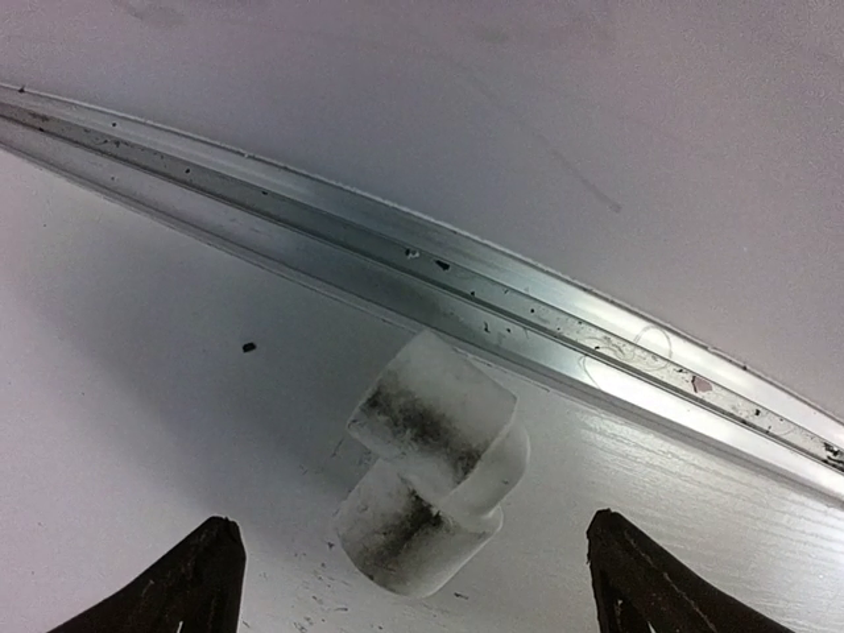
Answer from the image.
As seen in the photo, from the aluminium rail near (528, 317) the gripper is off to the left.
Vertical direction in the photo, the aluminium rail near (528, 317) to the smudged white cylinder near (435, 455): down.
